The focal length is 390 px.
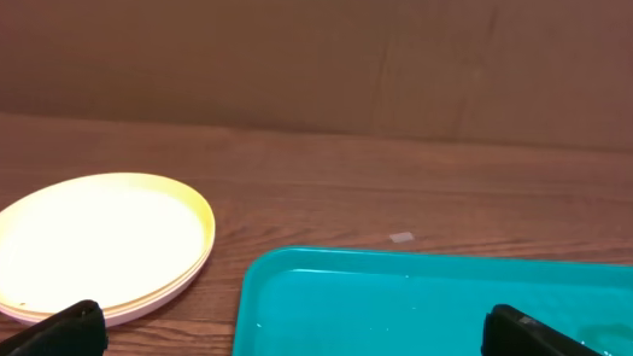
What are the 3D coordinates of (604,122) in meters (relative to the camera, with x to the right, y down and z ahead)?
(0.470, -0.091, 0.662)

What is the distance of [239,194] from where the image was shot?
0.438m

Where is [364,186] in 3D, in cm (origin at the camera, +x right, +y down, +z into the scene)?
(5.8, 1.0, 48.3)

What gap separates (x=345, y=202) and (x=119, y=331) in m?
0.262

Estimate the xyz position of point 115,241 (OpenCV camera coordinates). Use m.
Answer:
(-0.178, 0.056, 0.334)

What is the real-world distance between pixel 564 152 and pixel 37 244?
28.28 inches

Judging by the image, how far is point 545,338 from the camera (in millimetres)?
77

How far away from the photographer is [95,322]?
8.8 cm

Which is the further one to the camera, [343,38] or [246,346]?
[343,38]

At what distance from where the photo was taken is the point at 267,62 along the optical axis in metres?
0.562

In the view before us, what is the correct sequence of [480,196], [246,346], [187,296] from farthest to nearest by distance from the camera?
[480,196] → [187,296] → [246,346]

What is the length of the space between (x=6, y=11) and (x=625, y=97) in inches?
36.46

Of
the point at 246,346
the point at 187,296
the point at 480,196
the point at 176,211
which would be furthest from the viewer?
the point at 480,196

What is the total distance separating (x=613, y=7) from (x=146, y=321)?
694mm

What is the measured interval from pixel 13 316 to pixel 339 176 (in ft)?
1.159

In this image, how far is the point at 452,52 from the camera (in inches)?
22.62

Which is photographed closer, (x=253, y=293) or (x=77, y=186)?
(x=253, y=293)

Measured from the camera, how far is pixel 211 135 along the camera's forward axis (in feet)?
1.856

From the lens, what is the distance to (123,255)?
1.053 ft

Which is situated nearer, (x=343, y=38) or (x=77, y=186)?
(x=77, y=186)

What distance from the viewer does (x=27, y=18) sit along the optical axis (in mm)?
517

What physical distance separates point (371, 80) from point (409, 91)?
61 millimetres

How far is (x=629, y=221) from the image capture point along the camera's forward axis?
1.567 feet
